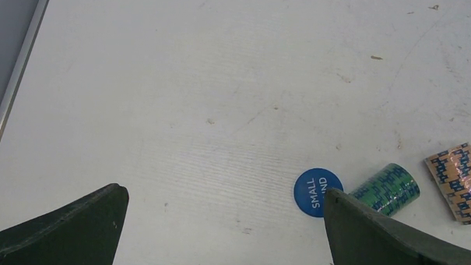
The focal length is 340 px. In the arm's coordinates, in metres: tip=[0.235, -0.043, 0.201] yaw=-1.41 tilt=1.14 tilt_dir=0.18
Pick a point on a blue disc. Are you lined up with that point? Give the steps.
Blue disc: at (314, 190)
Going straight down, the gripper lands at: (239, 220)
Gap right in the image ≈ 0.075 m
Gap up in the image ≈ 0.029 m
Image right, in the arm's axes = (cos(yaw), sin(yaw)) = (cos(-1.41), sin(-1.41)) = (0.160, -0.987)
Image up, in the arm's axes = (-sin(yaw), cos(yaw)) = (0.987, 0.160)
Move = gap right × image right + gap up × image up = 0.075 × (0.160, -0.987) + 0.029 × (0.987, 0.160) = (0.041, -0.069) m
New position = tip + move = (0.235, -0.043) + (0.041, -0.069) = (0.276, -0.112) m
Distance to move = √(0.041² + (-0.069)²) = 0.080 m
Lined up (within 0.02 m)? 0.080 ≥ 0.02, so no
